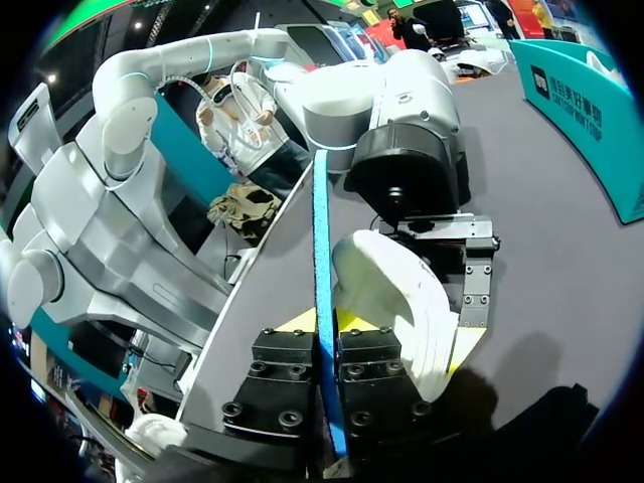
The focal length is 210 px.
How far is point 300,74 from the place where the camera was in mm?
348

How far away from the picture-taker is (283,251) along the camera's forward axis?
391 mm

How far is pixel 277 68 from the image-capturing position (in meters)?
0.373

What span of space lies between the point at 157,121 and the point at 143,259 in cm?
210.6

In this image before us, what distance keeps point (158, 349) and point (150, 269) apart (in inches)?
24.38

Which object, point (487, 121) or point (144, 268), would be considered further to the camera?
point (144, 268)

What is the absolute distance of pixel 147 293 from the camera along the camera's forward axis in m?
0.437

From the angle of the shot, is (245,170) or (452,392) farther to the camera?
(245,170)

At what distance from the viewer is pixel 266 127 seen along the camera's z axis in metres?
1.102

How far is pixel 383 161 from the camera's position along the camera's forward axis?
11.3 centimetres

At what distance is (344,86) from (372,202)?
17.6 cm

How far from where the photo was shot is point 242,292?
0.385m

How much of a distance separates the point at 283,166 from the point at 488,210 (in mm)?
1176

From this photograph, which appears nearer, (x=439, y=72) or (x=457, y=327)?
(x=457, y=327)

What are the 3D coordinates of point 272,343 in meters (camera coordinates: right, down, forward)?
(-0.024, 0.050, 0.085)

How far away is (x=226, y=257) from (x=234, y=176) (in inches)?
63.15

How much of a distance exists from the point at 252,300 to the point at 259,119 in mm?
1071

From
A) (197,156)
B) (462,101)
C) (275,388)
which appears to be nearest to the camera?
(275,388)

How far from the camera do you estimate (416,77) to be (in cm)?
17.6

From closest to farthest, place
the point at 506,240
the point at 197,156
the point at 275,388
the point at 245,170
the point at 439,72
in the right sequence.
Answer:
the point at 275,388 → the point at 506,240 → the point at 439,72 → the point at 245,170 → the point at 197,156

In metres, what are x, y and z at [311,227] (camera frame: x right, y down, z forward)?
(-0.024, -0.008, 0.385)

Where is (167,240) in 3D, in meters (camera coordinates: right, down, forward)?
(-0.509, 0.029, 0.557)

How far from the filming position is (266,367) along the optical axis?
0.071 meters
